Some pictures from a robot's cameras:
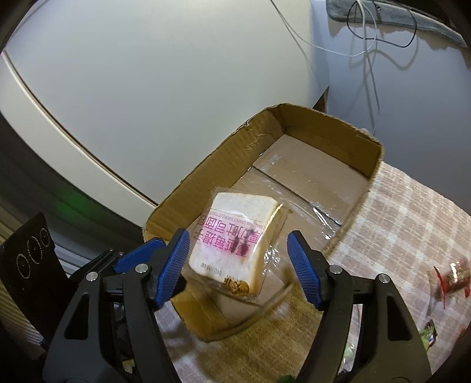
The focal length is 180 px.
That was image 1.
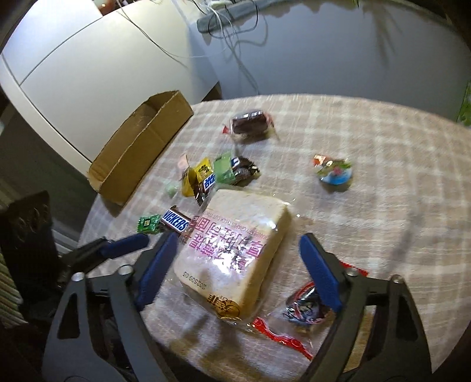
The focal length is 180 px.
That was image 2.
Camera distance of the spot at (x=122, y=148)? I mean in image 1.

around 7.5 inches

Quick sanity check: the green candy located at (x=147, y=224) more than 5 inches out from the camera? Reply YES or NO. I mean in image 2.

YES

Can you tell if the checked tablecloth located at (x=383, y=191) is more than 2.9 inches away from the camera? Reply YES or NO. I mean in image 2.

YES

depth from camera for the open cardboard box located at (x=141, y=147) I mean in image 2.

around 11.4 inches

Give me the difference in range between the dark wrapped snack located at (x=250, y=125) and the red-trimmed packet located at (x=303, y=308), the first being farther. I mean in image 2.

around 5.3 inches

